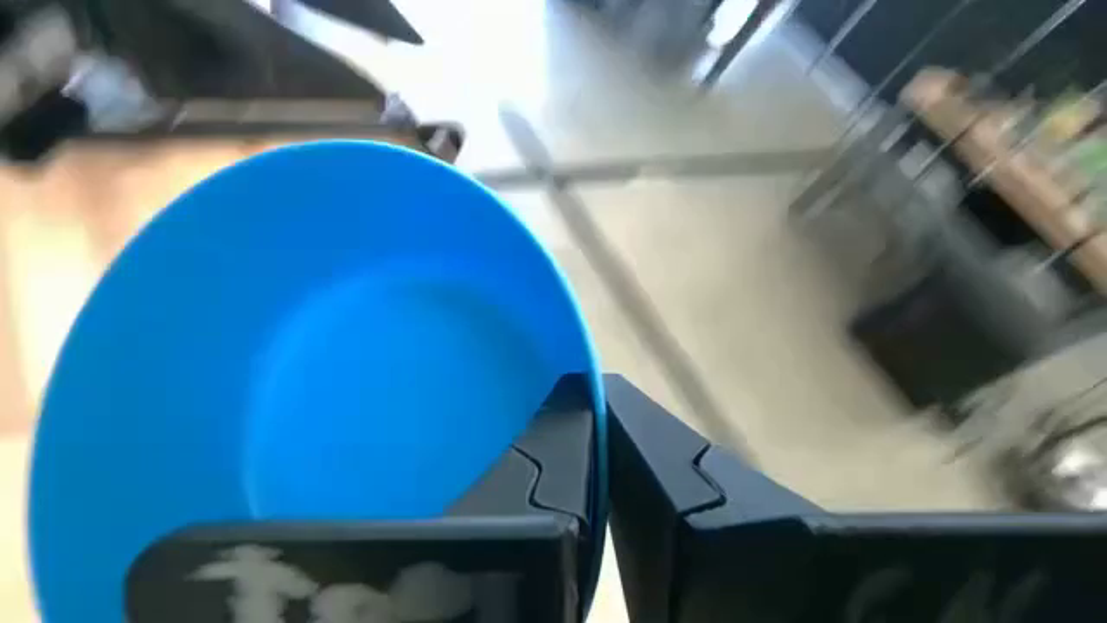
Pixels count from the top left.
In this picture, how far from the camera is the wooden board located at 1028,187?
233.3 cm
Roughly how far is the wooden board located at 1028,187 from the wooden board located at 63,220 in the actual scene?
307.5 cm
